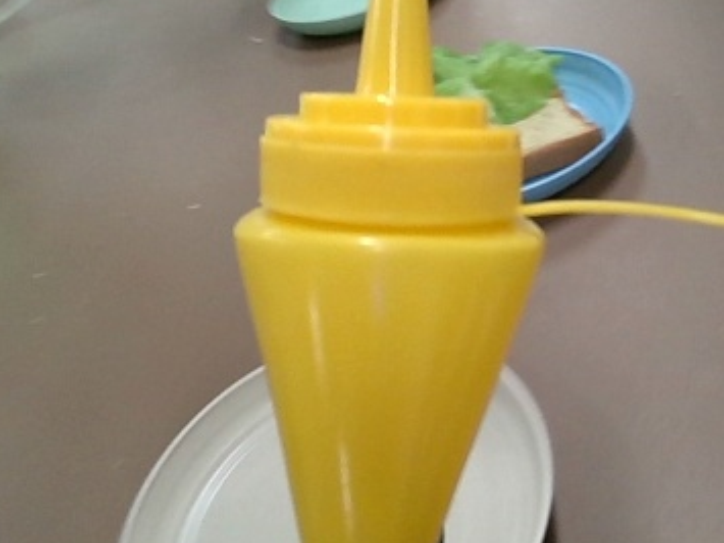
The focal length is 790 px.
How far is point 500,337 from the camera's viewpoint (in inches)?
4.21

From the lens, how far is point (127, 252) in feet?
2.06

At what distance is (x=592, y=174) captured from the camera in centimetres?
50.7

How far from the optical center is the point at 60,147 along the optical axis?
84.3cm

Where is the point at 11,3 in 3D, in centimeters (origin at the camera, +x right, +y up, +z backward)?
(-62.3, 47.9, -147.2)

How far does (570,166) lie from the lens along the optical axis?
19.93 inches

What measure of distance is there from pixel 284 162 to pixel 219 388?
1.235 ft

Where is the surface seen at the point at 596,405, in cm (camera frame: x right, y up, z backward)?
(11.1, -6.3, -36.3)

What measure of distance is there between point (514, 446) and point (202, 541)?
15.0 centimetres

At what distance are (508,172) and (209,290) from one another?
0.46 m

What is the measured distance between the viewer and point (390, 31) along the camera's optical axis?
110 millimetres

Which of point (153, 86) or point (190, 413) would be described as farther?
point (153, 86)

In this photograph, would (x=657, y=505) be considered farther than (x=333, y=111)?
Yes

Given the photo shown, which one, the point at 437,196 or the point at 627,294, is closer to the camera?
the point at 437,196

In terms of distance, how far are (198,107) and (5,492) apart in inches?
17.95

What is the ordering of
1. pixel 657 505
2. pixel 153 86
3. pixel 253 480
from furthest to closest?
pixel 153 86, pixel 253 480, pixel 657 505

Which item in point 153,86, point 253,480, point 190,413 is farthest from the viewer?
point 153,86

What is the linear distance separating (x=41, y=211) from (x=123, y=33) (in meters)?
0.46

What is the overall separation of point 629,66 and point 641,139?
0.11 m

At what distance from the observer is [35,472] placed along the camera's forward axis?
462 millimetres

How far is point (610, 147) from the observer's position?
0.49 m

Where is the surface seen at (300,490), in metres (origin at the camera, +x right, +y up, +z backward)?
(-0.008, -0.031, -0.113)

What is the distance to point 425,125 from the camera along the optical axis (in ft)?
0.34
